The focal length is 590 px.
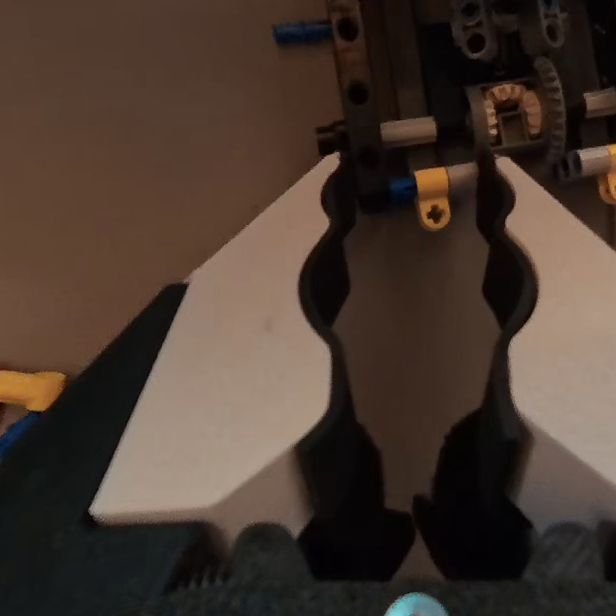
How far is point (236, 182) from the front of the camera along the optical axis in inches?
6.50

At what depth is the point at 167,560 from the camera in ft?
0.218

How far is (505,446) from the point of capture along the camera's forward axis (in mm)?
71

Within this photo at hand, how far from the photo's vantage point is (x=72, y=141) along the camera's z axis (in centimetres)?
16.7

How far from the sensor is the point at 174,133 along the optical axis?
165 mm
